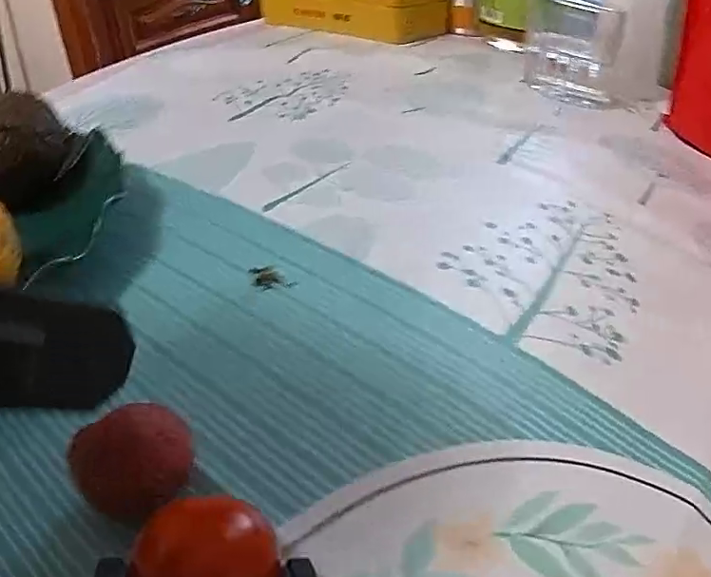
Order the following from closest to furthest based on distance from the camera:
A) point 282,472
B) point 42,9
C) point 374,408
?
1. point 282,472
2. point 374,408
3. point 42,9

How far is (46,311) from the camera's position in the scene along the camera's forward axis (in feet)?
0.248

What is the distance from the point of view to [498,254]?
9.86 inches

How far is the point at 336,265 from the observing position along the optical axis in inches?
9.34

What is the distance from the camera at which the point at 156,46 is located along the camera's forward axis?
1341mm

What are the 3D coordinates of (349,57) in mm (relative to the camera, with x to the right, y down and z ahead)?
(5, -203, 484)

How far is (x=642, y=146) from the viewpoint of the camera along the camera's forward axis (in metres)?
0.378

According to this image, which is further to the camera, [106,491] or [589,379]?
[589,379]

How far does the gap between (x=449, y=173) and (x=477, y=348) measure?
0.133m

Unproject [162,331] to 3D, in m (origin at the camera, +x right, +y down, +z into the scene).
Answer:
(-0.070, 0.015, 0.203)

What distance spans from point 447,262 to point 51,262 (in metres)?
0.161

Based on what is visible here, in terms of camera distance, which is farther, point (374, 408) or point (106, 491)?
point (374, 408)

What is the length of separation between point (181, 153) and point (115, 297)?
0.439 ft

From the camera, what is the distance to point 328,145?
32.9cm

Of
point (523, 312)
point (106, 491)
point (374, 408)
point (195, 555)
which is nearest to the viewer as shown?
point (195, 555)

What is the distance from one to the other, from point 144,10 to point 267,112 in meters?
1.143

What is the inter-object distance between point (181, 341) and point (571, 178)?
240 millimetres

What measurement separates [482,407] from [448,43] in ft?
1.545

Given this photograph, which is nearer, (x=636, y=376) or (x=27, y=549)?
(x=27, y=549)

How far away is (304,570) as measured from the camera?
0.106 m

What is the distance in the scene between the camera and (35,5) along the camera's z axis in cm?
112.2

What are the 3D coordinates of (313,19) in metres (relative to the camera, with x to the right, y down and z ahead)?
(-0.028, -0.287, 0.572)

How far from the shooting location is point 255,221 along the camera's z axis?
0.262 meters
